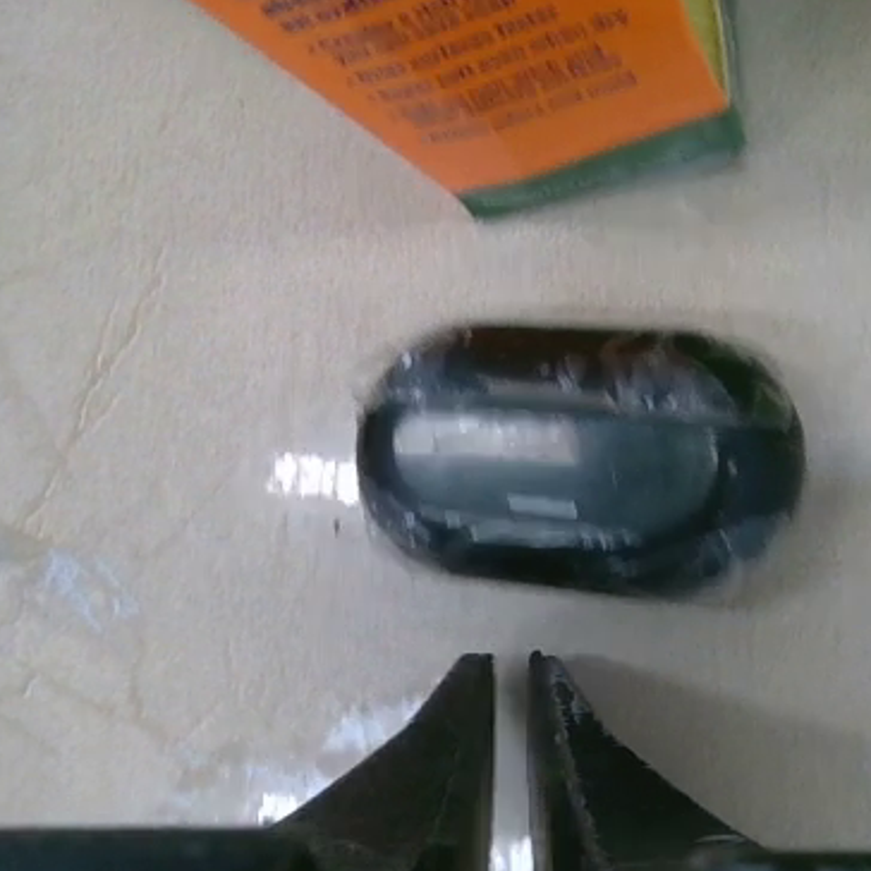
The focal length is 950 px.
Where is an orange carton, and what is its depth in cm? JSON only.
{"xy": [527, 87], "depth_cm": 11.7}
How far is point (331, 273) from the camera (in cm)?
16.8
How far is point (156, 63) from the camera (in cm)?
17.9
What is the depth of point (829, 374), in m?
0.142
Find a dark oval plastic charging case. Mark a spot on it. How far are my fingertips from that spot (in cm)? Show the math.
Where the fingertips would meet: at (508, 676), depth ≈ 14.9 cm
Dark oval plastic charging case: at (570, 458), depth ≈ 12.9 cm
Forward = object depth - fingertip depth = 12.9 - 14.9 = -2.0 cm
Right of the fingertips ≈ 0.9 cm
Down from the fingertips ≈ -3.2 cm
Straight-line distance = √(forward² + right² + down²) = √((-2.0)² + 0.9² + (-3.2)²) = 3.9 cm
